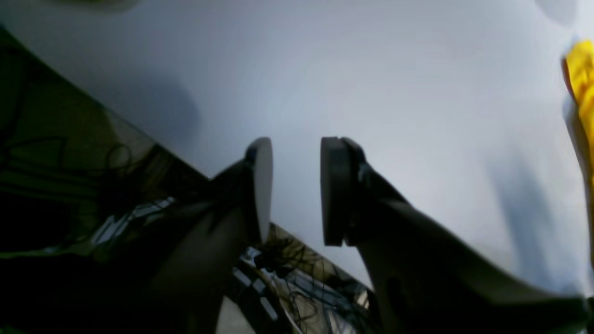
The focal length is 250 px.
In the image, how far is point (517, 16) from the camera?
11.47 inches

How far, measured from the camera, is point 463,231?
0.242m

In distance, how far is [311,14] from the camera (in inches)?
9.55

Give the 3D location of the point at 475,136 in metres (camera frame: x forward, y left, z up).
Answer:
(0.258, -0.179, 0.034)

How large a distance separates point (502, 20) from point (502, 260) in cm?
26.8

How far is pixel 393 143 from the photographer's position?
0.249m

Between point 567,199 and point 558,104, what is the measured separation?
4.14 inches

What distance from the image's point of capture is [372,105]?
252 millimetres

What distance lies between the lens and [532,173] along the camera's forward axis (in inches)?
10.19

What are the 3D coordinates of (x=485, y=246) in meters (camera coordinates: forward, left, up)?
(0.243, -0.179, -0.074)

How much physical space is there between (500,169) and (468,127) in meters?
0.054

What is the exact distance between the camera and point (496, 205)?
25.0 cm

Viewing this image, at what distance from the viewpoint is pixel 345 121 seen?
24.5cm

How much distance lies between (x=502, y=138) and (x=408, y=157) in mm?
107

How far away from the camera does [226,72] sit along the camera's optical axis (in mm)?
214

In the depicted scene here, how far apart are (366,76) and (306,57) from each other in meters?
0.064

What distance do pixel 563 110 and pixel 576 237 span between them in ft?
0.451

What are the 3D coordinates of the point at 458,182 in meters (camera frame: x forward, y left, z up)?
(0.249, -0.155, -0.013)
